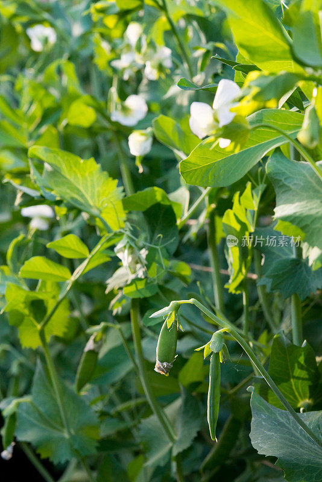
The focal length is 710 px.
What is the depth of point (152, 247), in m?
0.470
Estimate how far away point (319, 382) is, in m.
0.423
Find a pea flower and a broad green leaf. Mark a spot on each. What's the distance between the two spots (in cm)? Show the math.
Pea flower: at (215, 113), depth ≈ 34.5 cm
Broad green leaf: at (243, 159), depth ≈ 36.2 cm
Difference across the image ≈ 2.6 cm
Depth difference = 36.2 − 34.5 = 1.7 cm
Straight-line distance = √(difference across the image² + depth difference²) = √(2.6² + 1.7²) = 3.1 cm
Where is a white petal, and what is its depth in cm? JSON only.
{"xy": [201, 119], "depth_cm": 34.9}
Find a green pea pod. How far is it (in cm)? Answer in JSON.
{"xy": [214, 394], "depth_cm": 35.4}
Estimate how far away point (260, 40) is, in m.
0.322
